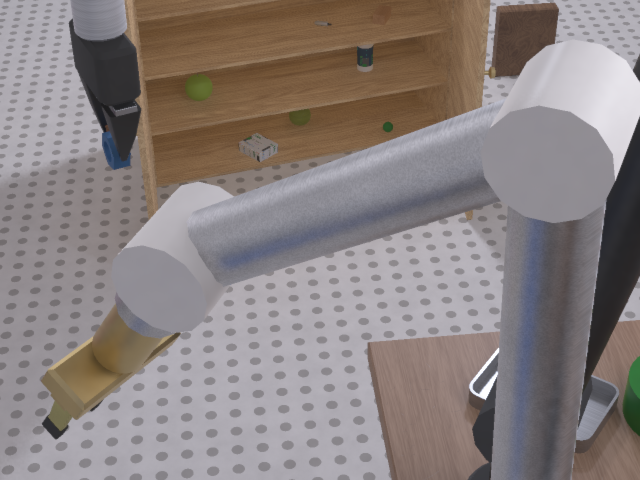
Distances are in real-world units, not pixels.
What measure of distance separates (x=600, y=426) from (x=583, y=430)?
19 millimetres

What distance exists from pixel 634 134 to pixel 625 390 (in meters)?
0.52

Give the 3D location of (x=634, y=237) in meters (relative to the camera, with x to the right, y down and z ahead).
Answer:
(0.237, -0.002, 0.845)

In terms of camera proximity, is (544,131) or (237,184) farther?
(237,184)

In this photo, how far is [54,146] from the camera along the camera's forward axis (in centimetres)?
305.0

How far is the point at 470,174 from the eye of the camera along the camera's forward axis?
0.62 meters

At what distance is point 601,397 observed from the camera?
1.26 metres

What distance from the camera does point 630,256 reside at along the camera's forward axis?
859 millimetres

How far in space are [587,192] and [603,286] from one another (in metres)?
0.31

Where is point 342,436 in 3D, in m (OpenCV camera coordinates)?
(0.044, 0.384, 2.197)

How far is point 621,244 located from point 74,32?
507 mm

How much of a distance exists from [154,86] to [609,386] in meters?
1.96

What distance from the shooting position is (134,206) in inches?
111.10

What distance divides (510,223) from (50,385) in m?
0.39

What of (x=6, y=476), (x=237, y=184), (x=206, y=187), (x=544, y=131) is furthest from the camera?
(x=237, y=184)

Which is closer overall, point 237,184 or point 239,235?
point 239,235

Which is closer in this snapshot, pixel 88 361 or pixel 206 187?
pixel 206 187

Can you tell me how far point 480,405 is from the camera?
1.25 m

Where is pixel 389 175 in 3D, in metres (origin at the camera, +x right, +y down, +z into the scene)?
(0.040, -0.037, 0.647)

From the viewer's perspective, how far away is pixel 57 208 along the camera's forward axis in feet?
9.25

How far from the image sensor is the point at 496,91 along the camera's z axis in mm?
3250

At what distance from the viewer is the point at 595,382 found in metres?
1.26

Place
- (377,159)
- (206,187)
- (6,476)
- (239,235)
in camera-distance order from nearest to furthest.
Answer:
(377,159) → (239,235) → (206,187) → (6,476)
